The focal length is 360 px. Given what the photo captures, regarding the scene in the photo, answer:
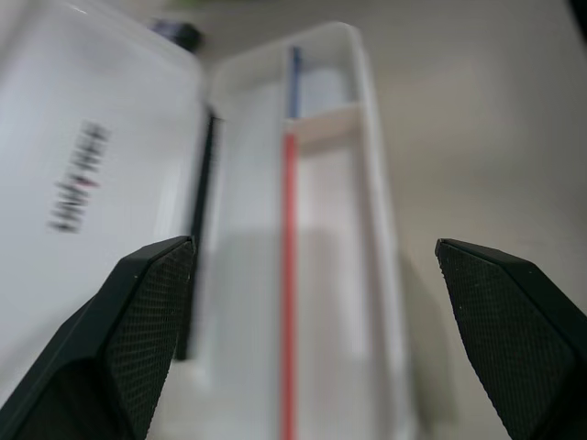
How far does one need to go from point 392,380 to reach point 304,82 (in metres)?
0.162

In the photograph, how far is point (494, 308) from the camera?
0.245 ft

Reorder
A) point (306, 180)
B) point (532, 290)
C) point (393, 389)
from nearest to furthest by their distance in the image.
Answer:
point (532, 290) < point (393, 389) < point (306, 180)

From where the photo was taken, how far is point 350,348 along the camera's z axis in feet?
0.442

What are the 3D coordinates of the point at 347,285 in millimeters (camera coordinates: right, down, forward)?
(22, 26, 147)

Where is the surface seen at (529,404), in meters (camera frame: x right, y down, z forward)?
(0.042, 0.033, 0.063)

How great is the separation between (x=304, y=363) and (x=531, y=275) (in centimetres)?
9.3

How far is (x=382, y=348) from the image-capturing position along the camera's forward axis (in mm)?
131

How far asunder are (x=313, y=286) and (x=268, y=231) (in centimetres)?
3.7

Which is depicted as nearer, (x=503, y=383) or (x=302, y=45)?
(x=503, y=383)

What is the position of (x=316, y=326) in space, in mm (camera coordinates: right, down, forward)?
(10, 42, 144)

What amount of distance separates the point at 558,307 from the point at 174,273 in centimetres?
7.9

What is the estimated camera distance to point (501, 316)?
0.238ft

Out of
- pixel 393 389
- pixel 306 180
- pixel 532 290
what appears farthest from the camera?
pixel 306 180

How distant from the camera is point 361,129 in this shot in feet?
0.579

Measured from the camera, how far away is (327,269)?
15.3 cm

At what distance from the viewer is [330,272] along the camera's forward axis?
0.152 meters

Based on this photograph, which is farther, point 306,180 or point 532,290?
point 306,180

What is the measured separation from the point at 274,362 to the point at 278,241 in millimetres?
53

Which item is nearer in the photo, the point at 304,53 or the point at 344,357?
the point at 344,357

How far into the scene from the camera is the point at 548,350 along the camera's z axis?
0.060 meters

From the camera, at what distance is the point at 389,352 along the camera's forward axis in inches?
5.10
